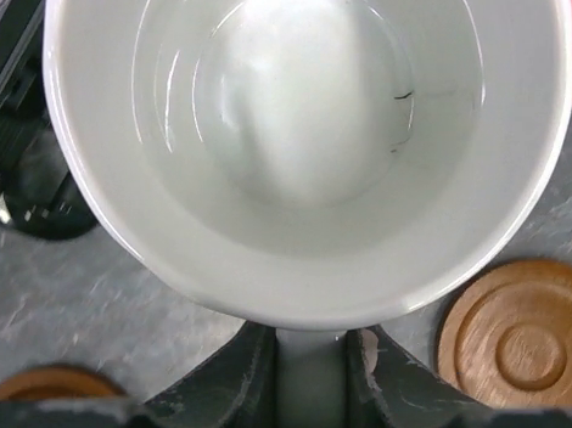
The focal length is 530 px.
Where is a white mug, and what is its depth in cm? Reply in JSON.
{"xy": [308, 95], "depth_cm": 13.2}
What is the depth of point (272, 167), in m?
0.134
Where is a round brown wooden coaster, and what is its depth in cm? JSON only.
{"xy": [534, 350], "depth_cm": 29.8}
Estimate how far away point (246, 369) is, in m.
0.092
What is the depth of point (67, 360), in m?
0.307
